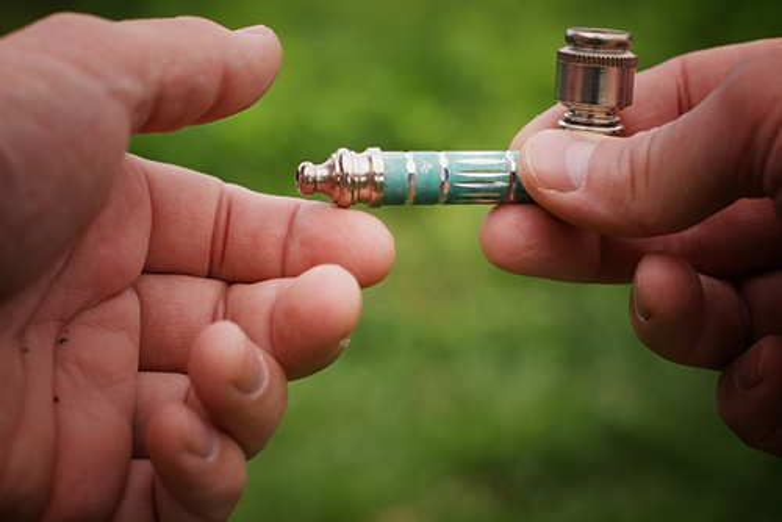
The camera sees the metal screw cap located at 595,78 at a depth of 32.1 centimeters.
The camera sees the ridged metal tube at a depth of 31.3 centimeters.
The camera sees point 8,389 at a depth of 28.4 centimeters.
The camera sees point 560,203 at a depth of 31.5 centimeters.
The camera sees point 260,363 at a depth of 28.7 centimeters.
